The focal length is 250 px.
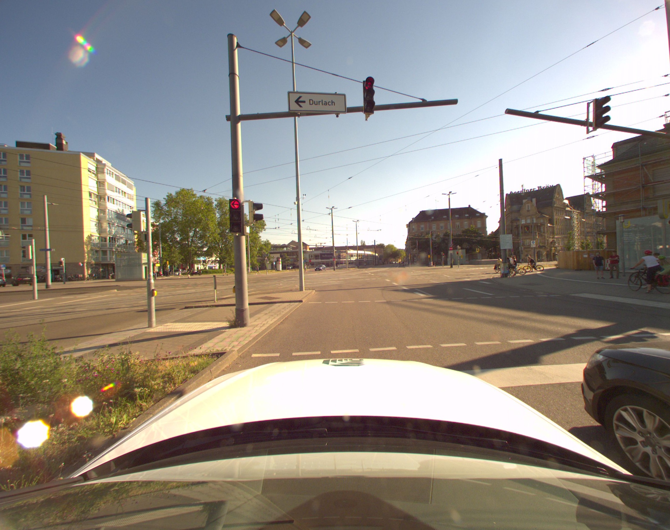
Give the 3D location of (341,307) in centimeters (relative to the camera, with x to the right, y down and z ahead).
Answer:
(5, 156, 906)

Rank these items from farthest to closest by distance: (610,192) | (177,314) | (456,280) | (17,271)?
1. (17,271)
2. (610,192)
3. (456,280)
4. (177,314)

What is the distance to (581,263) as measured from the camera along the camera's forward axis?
25.7 meters

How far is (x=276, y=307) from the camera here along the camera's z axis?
29.9 ft

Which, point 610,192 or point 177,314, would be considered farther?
point 610,192

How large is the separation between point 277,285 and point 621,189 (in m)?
34.5

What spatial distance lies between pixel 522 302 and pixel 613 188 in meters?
28.5

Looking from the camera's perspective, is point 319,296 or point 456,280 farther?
point 456,280

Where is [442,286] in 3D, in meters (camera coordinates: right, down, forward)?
(6.81, 1.47, 16.62)

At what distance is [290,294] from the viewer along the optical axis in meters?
12.2

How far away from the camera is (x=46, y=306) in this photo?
11.8 m

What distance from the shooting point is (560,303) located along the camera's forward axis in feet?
30.8

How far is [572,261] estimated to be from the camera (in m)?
27.0

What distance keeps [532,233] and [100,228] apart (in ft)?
367

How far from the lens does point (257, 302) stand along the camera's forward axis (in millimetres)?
10176

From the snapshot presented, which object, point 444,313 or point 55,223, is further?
point 55,223

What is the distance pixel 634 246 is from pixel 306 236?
30.9 meters

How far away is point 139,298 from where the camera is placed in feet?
46.7

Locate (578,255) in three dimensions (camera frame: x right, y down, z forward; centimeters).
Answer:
(2461, -87, 2588)

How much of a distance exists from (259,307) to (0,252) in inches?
2483

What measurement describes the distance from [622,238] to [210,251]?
2669 inches

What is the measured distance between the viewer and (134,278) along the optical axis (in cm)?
3802

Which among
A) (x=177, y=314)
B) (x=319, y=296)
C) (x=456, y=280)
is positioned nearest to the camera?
(x=177, y=314)
